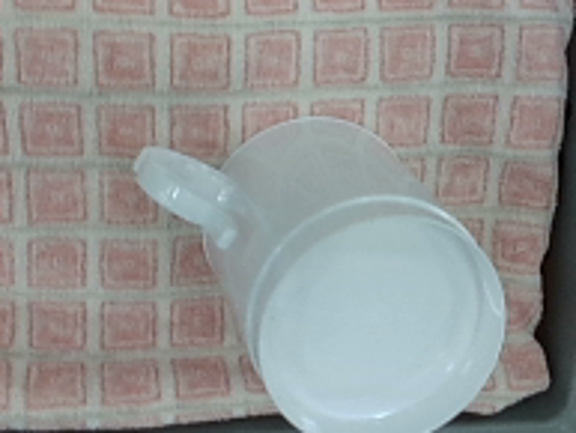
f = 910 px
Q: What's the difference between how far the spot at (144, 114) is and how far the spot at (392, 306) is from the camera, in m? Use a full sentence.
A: Depth-wise, the spot at (144, 114) exceeds the spot at (392, 306) by 0.048 m.
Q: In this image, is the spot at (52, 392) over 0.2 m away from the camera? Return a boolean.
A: True
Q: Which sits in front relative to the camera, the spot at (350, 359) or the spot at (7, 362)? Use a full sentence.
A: Weighing the spot at (350, 359) against the spot at (7, 362) for camera distance, the nearer is the spot at (350, 359).
